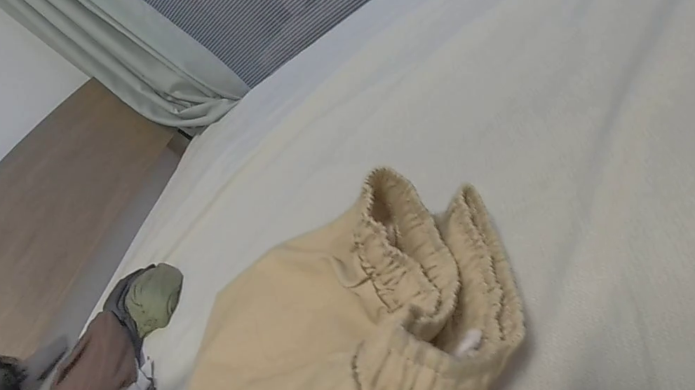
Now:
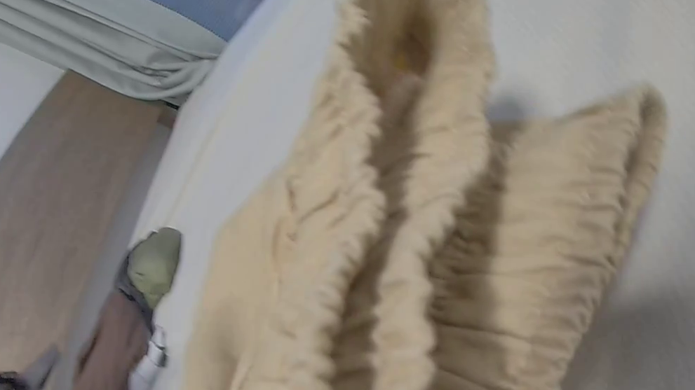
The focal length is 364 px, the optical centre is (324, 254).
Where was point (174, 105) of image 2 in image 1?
[187, 135]
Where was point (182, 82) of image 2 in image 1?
[200, 115]
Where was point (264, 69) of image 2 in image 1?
[285, 143]
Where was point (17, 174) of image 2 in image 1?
[24, 170]
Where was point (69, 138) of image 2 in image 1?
[80, 145]
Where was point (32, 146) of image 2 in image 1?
[44, 145]
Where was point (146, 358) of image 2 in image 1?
[134, 386]
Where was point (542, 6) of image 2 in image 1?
[522, 201]
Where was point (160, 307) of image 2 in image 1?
[149, 339]
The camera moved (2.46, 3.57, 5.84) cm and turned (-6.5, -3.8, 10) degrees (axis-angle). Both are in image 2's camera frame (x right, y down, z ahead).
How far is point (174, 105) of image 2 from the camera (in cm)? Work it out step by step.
Same point in image 1: (187, 135)
Lens distortion: too large to triangulate
Estimated depth ≈ 127.6 cm
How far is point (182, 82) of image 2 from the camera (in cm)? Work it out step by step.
Same point in image 1: (200, 115)
Lens distortion: too large to triangulate
Estimated depth ≈ 114.9 cm
